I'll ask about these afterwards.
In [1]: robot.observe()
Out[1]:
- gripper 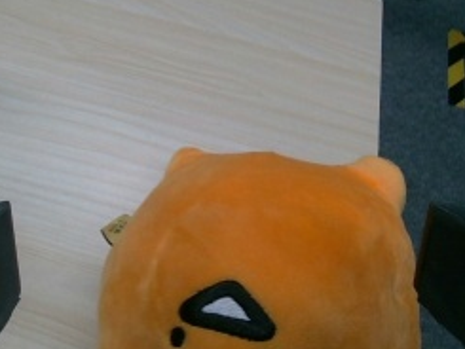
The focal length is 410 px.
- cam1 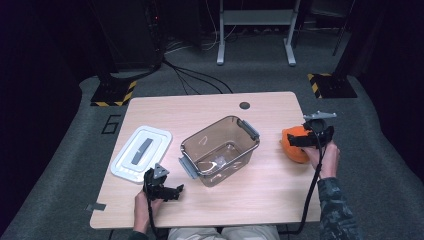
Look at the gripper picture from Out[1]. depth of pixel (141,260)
Roughly 0.132 meters
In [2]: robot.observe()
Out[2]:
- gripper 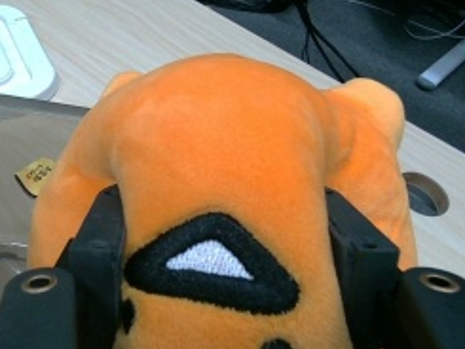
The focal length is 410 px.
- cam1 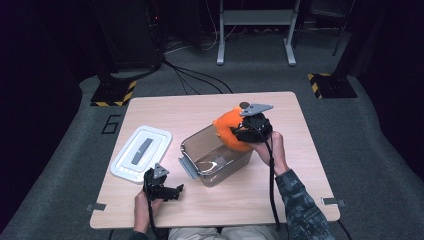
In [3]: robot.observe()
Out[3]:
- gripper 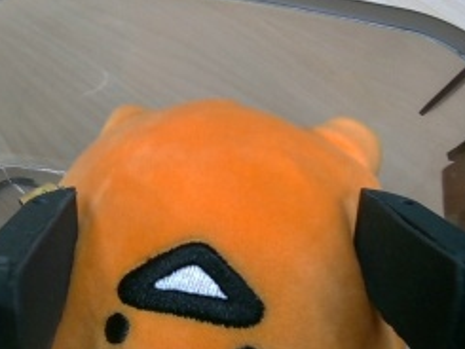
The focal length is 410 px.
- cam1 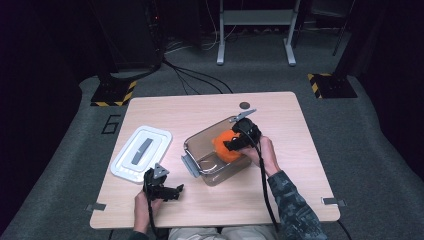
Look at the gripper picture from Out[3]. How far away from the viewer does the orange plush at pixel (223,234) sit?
Roughly 0.095 meters
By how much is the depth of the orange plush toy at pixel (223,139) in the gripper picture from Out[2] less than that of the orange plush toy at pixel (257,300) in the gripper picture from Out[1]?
0.041 meters
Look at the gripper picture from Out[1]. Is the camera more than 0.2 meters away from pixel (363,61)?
Yes
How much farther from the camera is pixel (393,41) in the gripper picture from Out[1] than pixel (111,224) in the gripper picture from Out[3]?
1.287 meters
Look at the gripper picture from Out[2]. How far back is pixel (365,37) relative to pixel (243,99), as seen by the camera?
Roughly 1.715 meters
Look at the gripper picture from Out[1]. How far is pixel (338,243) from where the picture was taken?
Roughly 0.127 meters
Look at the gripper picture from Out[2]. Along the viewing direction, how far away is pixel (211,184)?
Roughly 0.075 meters
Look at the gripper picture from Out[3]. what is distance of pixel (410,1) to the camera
Roughly 0.329 meters
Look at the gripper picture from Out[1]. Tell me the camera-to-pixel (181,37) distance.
Roughly 0.327 meters
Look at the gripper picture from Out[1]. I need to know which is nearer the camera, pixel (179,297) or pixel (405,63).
Pixel (179,297)
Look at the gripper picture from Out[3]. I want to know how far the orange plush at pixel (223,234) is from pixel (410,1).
Roughly 0.305 meters
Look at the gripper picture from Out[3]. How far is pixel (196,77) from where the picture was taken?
Roughly 0.274 meters
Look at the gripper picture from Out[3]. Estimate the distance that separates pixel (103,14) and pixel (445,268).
Roughly 0.281 meters
